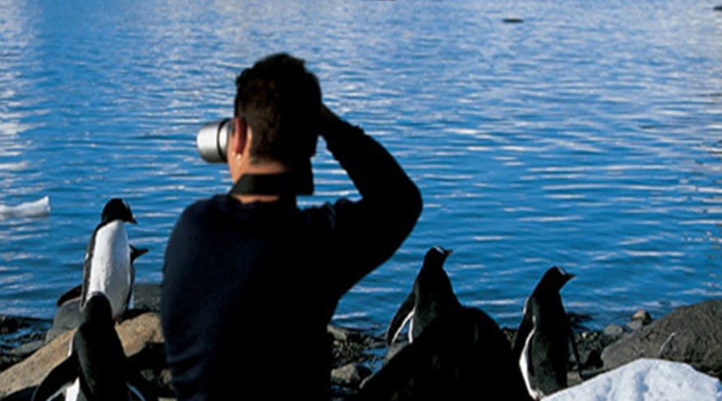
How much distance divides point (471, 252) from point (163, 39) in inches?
1103

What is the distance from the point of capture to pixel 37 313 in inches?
380

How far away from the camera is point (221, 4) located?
58086 millimetres

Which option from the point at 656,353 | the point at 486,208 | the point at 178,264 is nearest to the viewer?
the point at 178,264

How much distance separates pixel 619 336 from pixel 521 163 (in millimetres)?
8107

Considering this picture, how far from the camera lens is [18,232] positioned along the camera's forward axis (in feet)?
42.2

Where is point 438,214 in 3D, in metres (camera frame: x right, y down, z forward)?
(0.89, 0.16, 13.87)

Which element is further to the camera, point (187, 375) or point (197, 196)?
point (197, 196)

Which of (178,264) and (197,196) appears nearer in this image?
(178,264)

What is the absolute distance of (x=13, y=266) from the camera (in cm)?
1139

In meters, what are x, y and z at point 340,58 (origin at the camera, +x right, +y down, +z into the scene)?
(-0.55, -3.79, 32.34)

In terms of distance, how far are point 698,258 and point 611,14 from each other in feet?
132

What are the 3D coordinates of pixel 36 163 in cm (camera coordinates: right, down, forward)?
(-456, -51, 1700)

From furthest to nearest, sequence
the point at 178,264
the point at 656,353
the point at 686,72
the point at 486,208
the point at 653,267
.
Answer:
the point at 686,72
the point at 486,208
the point at 653,267
the point at 656,353
the point at 178,264

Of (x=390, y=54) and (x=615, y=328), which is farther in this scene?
(x=390, y=54)

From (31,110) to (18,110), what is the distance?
0.75 ft

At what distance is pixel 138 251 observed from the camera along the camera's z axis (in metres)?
9.92

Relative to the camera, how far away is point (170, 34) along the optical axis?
4043 cm

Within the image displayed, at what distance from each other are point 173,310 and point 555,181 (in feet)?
43.7

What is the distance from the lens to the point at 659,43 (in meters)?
37.6

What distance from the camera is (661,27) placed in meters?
44.1

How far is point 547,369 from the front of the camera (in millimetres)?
7458

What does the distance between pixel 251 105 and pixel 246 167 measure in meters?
0.14
